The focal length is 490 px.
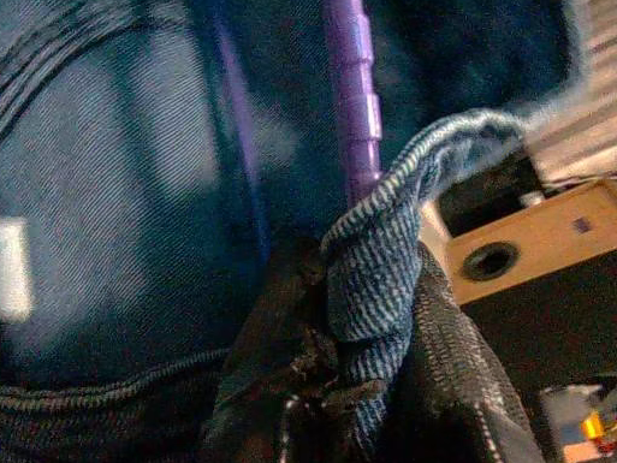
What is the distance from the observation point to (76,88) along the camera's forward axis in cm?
12.9

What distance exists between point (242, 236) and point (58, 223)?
46mm

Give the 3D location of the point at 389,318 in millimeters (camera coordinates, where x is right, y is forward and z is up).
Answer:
(10, 62, -11)

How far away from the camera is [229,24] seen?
0.458ft

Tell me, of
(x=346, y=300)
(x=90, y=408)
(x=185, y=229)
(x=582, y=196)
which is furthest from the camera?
(x=582, y=196)

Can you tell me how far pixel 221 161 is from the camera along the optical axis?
132mm

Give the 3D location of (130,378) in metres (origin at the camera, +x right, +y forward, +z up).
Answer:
(-0.036, 0.098, -0.029)

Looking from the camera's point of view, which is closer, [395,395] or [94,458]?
[395,395]

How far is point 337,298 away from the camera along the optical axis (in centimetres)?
6.3

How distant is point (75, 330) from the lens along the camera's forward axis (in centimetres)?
11.2

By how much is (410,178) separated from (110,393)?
0.070 meters

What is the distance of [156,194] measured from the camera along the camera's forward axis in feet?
0.406

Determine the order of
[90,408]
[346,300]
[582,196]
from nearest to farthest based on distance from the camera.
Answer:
[346,300] < [90,408] < [582,196]

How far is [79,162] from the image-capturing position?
12.5 cm

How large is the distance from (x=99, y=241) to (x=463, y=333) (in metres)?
0.090

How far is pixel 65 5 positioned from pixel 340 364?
0.414ft

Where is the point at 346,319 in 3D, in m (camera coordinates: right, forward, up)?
(0.005, 0.062, -0.011)

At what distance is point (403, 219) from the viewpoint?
0.061 m

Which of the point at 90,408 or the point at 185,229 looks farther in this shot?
the point at 185,229

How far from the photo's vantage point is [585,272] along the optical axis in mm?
893

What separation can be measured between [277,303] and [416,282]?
0.81 inches

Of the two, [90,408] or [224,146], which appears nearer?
[90,408]
